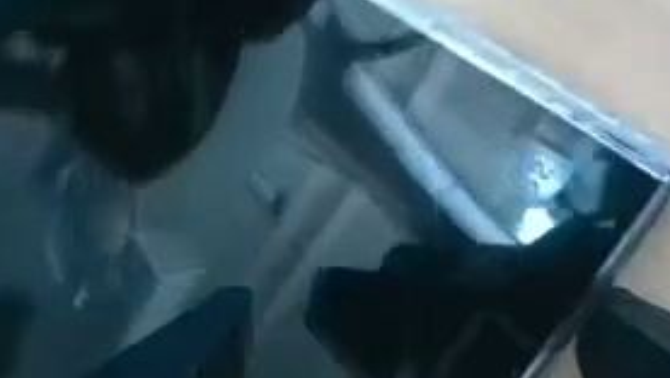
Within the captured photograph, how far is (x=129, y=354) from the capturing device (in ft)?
0.273

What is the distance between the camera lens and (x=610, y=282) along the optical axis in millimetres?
110

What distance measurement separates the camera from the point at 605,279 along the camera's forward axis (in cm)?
10.9

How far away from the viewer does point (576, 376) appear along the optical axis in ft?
0.382
